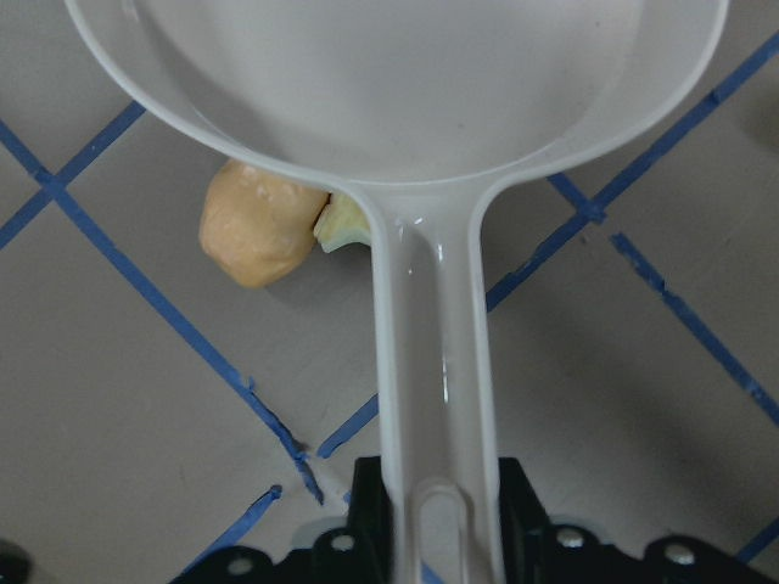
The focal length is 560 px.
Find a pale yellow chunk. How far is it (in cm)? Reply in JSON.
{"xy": [258, 218], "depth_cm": 30.6}
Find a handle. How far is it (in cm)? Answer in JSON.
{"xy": [436, 408], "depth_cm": 14.6}
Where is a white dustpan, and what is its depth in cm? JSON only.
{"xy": [415, 108], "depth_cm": 21.3}
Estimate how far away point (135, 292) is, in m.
0.354
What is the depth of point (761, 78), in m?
0.343
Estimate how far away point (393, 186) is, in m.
0.160
